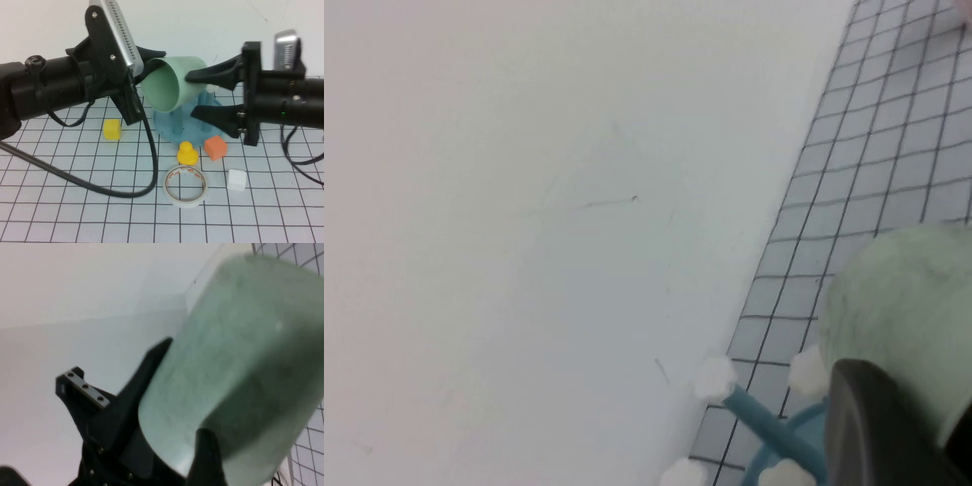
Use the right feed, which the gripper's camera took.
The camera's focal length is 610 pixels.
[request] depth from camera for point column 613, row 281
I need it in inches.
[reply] Around 21.6 inches.
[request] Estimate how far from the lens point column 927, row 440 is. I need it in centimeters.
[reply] Around 8.2 centimeters.
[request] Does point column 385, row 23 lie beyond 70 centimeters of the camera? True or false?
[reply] False.
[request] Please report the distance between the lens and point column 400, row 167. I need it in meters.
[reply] Around 0.420 meters.
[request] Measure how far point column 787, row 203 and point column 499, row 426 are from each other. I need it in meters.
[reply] Around 0.471 meters.
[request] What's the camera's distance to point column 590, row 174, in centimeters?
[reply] Around 54.6 centimeters.
